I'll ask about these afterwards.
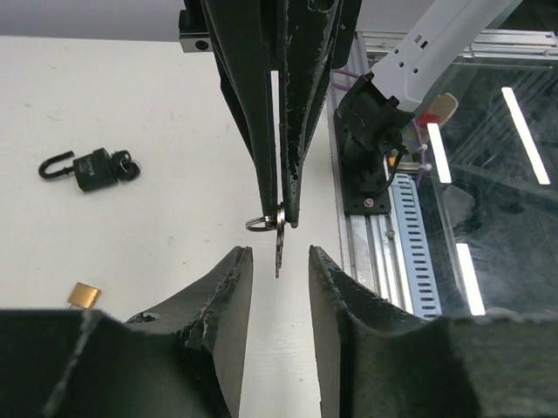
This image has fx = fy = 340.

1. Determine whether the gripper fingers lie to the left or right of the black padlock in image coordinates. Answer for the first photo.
right
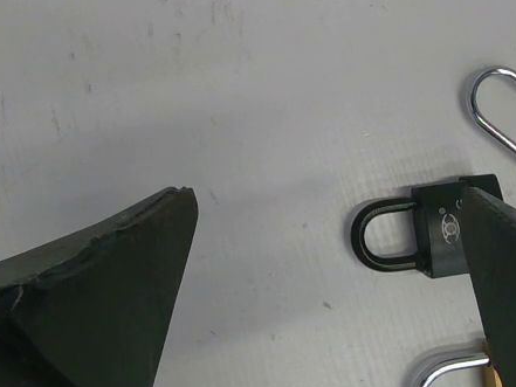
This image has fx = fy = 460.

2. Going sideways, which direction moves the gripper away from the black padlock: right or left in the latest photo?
left
